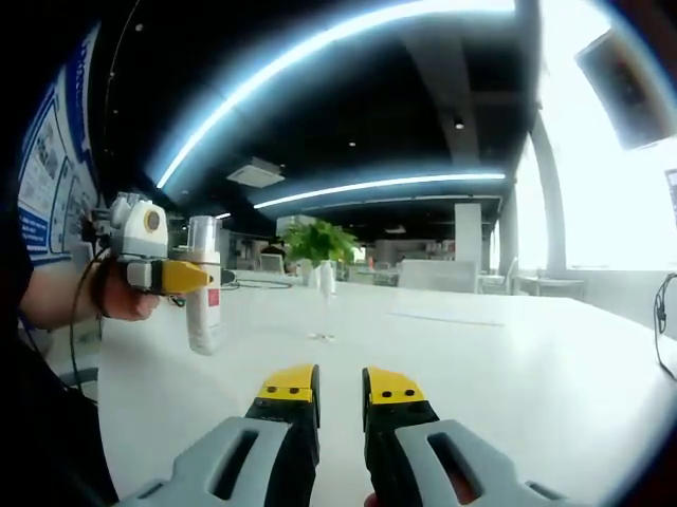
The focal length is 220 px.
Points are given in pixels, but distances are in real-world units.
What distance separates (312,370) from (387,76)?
2600 mm

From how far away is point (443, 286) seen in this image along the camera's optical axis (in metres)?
1.142

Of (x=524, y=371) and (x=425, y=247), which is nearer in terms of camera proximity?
(x=524, y=371)

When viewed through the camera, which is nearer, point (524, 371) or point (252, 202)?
point (524, 371)

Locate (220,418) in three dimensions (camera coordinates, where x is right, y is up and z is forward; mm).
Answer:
(-94, -117, 115)

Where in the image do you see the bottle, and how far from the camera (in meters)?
(204, 323), 0.162 meters

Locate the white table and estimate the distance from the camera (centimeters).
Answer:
(508, 359), 22.6 centimeters

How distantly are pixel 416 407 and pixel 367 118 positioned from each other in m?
3.049

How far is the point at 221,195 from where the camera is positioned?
174.17 inches

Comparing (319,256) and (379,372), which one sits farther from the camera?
(319,256)

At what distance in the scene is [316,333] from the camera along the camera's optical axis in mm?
364

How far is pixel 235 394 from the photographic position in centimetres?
15.3

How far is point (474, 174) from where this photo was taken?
133.32 inches

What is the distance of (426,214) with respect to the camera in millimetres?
5281

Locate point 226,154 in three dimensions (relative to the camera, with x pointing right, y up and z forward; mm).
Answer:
(-2023, 1782, 3049)

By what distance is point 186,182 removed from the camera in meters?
3.617

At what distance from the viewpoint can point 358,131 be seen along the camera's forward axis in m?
2.717

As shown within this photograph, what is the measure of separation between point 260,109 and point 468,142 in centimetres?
283.9

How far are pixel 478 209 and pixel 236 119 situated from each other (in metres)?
5.415
